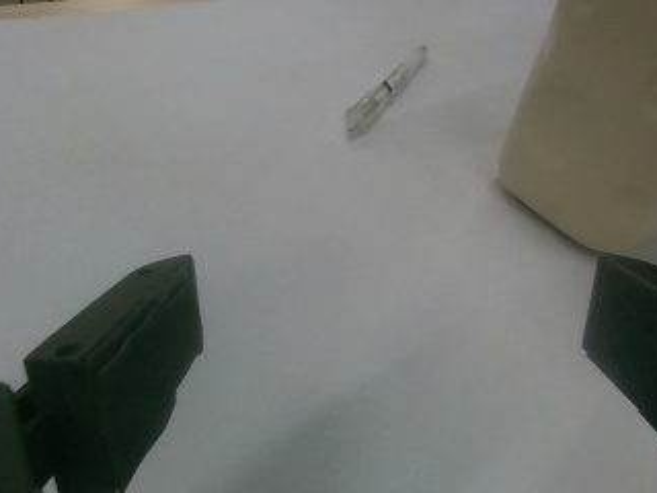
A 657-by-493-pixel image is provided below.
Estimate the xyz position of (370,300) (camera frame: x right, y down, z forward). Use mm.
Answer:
(17, 22, 177)

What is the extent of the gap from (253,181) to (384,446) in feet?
0.457

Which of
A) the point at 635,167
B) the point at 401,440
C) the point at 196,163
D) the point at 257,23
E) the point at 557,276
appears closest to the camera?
the point at 401,440

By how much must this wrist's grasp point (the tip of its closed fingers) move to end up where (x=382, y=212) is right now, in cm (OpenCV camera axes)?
(1.1, -2.3, 10.3)

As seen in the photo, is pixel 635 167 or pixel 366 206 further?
pixel 366 206

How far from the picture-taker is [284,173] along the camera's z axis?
23.0 cm

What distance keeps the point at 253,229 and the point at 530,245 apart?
13.0 centimetres

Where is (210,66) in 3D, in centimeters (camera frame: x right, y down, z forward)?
(-8.1, -12.3, 30.7)

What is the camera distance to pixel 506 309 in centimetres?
17.9

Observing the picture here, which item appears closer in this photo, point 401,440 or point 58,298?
point 401,440

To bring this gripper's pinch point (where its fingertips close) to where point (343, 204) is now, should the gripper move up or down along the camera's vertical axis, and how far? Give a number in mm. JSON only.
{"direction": "up", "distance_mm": 27}

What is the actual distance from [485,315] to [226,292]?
0.338 ft

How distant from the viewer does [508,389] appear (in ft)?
0.506

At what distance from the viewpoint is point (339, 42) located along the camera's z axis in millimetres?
357

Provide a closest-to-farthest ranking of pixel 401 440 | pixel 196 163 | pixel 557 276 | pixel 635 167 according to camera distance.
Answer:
pixel 401 440 < pixel 635 167 < pixel 557 276 < pixel 196 163

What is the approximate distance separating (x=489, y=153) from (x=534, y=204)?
59mm

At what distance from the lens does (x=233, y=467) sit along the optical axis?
0.430ft

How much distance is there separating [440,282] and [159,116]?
0.185 metres

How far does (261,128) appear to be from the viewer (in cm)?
25.8

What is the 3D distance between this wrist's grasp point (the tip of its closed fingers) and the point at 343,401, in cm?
5.8

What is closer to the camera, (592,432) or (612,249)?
(592,432)

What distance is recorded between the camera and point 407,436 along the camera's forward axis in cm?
14.0

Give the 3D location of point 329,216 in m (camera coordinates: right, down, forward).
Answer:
(0.001, -0.014, 0.210)

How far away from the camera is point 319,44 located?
0.349 m

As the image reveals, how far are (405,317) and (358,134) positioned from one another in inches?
5.12

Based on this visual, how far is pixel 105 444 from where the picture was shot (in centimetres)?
6.2

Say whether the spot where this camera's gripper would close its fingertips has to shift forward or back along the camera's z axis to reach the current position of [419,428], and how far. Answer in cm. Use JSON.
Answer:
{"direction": "forward", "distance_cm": 3.1}
